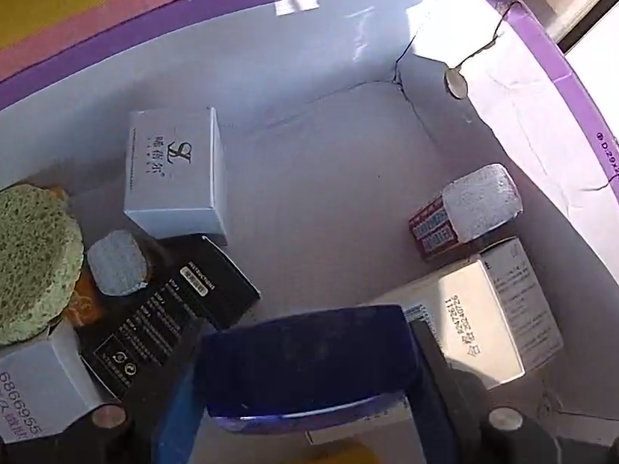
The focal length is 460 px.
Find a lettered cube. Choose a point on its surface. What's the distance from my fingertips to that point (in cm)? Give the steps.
Where the fingertips would meet: pixel (315, 334), depth ~ 12.9 cm
Lettered cube: pixel (174, 171), depth ~ 16.5 cm
Ahead = object depth - fingertip depth = 16.5 - 12.9 = 3.6 cm
Right of the fingertips ~ -5.2 cm
Down from the fingertips ~ -5.0 cm
Total distance = sqrt(ahead**2 + right**2 + down**2) = sqrt(3.6**2 + (-5.2)**2 + (-5.0)**2) = 8.1 cm
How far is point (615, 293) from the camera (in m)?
0.176
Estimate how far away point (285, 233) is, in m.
0.248
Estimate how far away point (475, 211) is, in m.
0.203
